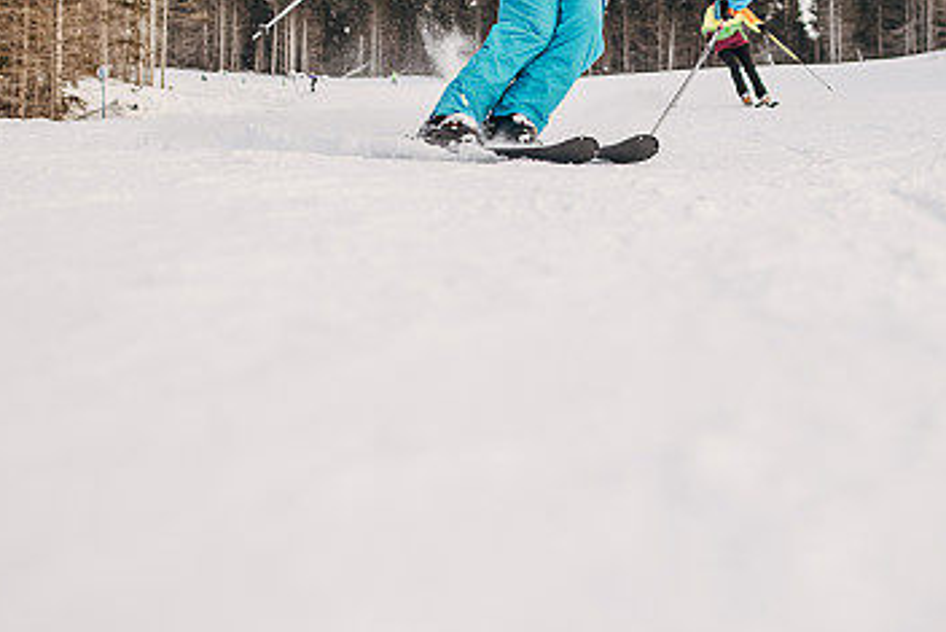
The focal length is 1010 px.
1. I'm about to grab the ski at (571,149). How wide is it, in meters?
0.108 m.
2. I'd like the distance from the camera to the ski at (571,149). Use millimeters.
3944 mm.
